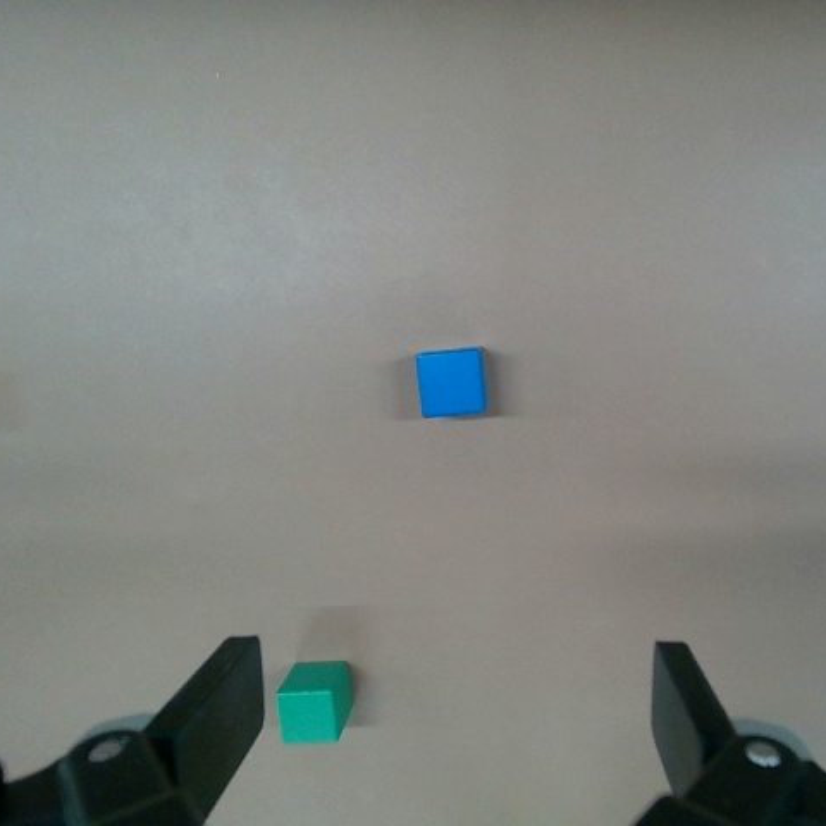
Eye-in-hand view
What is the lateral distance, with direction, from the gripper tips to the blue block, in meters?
0.031 m to the left

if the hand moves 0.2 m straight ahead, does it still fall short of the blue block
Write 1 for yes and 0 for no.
1

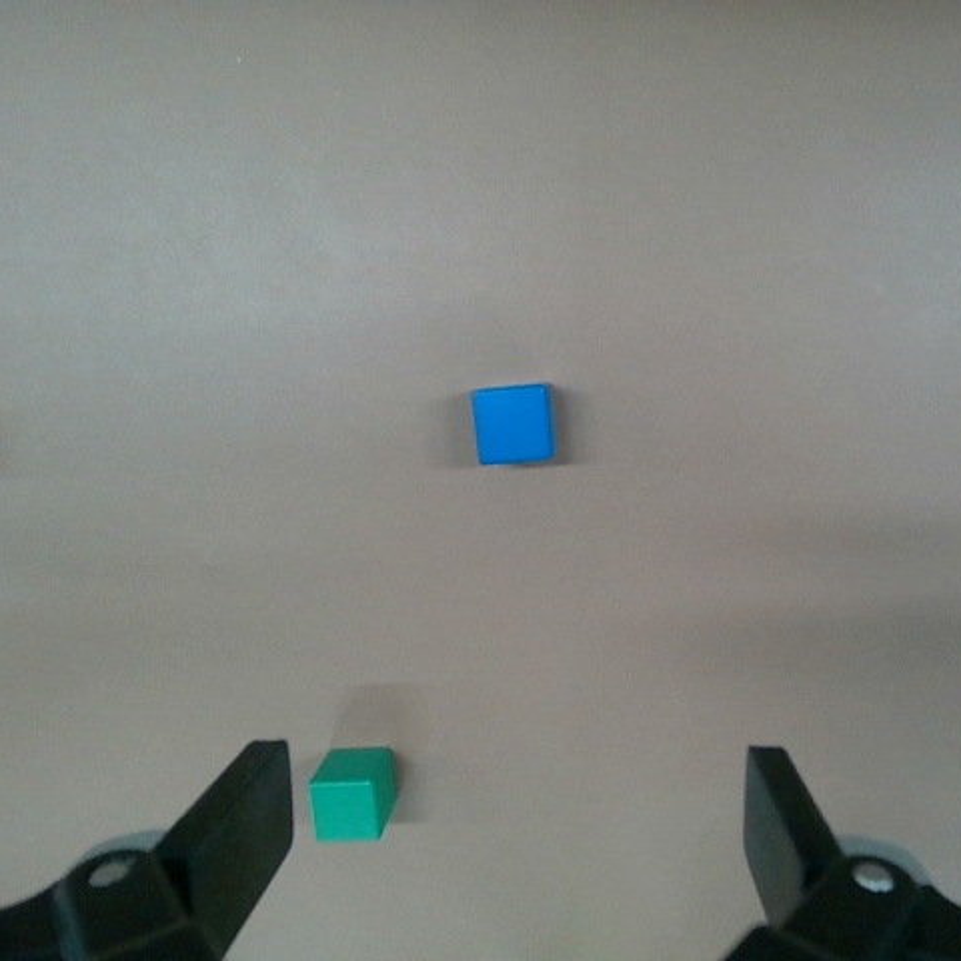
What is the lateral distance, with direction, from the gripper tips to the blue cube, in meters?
0.028 m to the left

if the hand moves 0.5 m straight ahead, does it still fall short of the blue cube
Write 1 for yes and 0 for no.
0

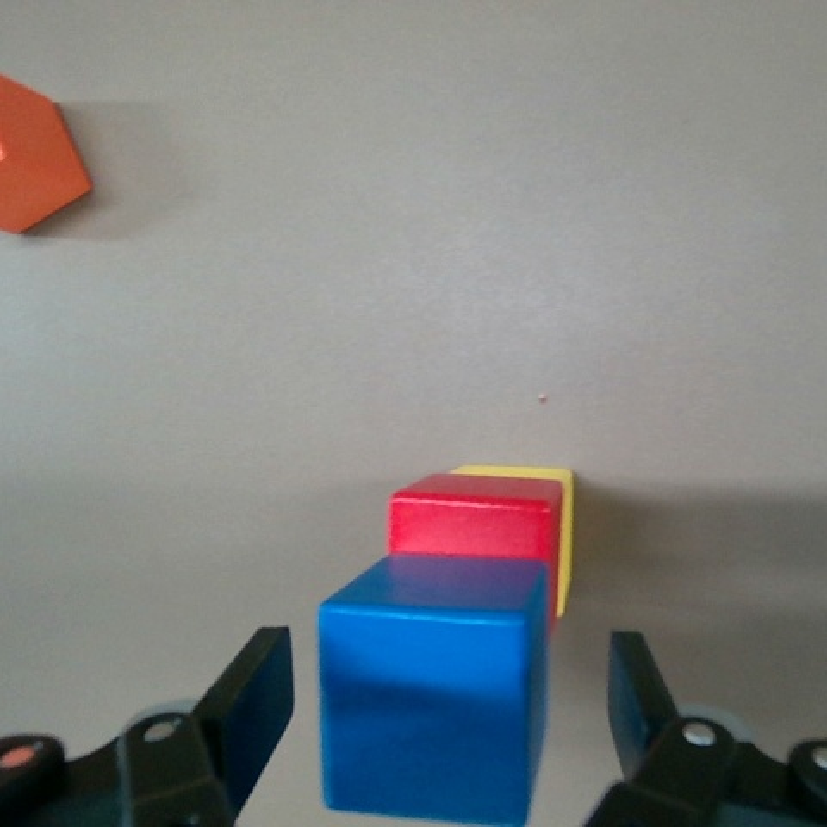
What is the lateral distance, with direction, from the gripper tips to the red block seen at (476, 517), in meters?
0.004 m to the right

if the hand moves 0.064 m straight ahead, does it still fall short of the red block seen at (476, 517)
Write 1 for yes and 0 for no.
0

